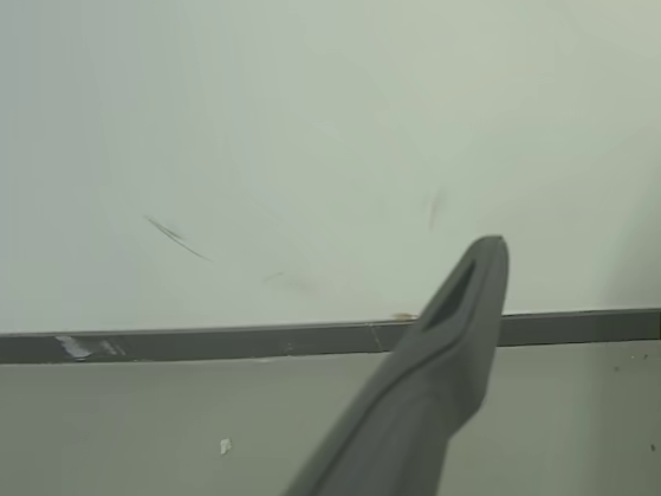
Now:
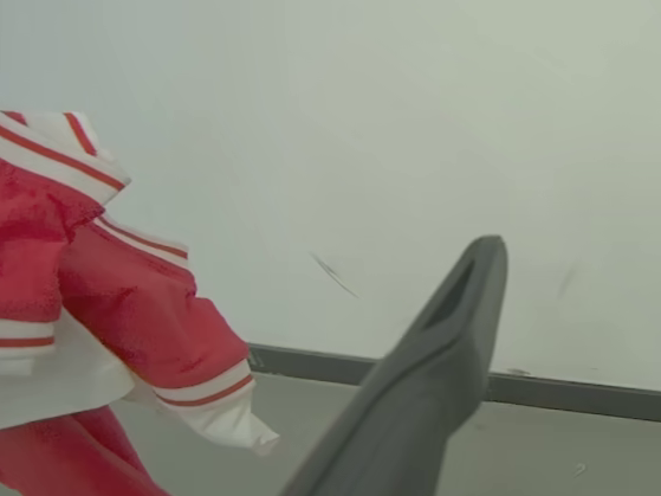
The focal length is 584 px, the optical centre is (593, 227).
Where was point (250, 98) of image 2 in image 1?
[32, 41]
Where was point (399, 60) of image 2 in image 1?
out of view
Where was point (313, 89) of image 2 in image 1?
[104, 20]
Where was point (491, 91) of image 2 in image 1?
[308, 1]
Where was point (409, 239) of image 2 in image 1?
[252, 185]
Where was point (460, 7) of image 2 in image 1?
out of view
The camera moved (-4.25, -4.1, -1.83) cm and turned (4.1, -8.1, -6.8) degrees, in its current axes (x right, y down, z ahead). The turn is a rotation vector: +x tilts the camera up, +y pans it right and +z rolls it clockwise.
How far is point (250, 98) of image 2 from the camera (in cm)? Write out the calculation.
In image 1: (32, 41)
Lens distortion: too large to triangulate
Depth by eye ≈ 50.8 cm
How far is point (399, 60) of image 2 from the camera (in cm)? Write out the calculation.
In image 1: out of view, so can't triangulate
Depth by eye ≈ 45.8 cm
